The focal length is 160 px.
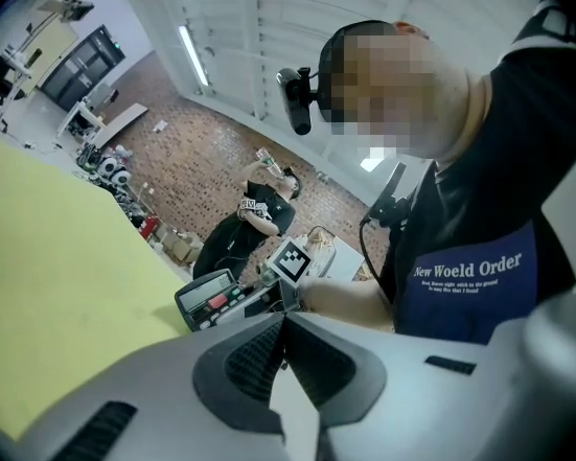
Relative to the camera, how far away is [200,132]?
8.640 ft

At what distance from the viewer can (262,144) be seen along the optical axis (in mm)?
2678

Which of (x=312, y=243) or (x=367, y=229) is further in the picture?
(x=367, y=229)

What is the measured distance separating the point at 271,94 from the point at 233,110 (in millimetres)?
993

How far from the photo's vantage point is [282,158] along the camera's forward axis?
2.662 m

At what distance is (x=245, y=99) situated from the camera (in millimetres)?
2608

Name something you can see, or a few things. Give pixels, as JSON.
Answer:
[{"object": "calculator", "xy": [210, 297]}]

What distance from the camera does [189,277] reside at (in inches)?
73.40

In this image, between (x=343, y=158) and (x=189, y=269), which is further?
(x=343, y=158)

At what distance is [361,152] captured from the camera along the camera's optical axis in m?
2.289

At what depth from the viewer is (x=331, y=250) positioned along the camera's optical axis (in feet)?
6.216

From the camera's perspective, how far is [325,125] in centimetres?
225.2

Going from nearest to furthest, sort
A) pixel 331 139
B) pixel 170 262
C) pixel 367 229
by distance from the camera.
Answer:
1. pixel 170 262
2. pixel 331 139
3. pixel 367 229

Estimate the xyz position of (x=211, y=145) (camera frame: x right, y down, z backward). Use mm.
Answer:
(-1437, -1625, -2607)

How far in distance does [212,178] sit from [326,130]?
2096mm

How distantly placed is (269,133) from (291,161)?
74.4 cm

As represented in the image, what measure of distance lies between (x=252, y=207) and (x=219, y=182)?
1.763m

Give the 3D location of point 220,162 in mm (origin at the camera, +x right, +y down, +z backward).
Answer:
(-1214, -1233, -2572)
